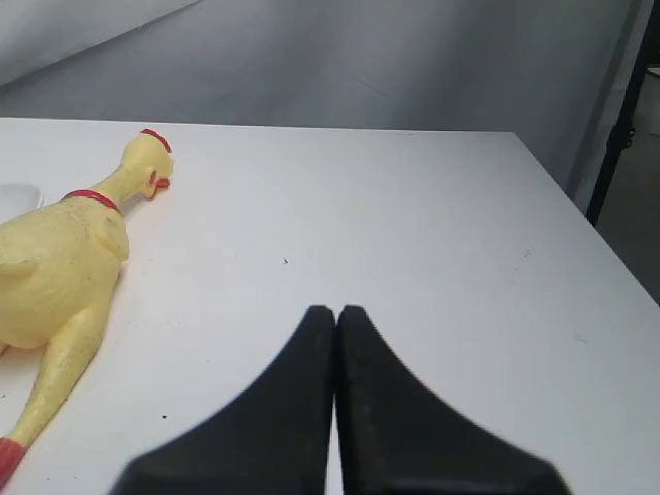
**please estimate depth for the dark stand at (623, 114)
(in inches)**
31.0in.

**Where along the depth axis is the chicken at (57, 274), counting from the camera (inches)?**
12.4in.

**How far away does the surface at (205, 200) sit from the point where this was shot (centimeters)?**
50.3cm.

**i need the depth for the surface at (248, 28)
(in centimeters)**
78.0cm.

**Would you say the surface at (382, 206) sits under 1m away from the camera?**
Yes.

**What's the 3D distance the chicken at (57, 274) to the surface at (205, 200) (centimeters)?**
20.0cm.

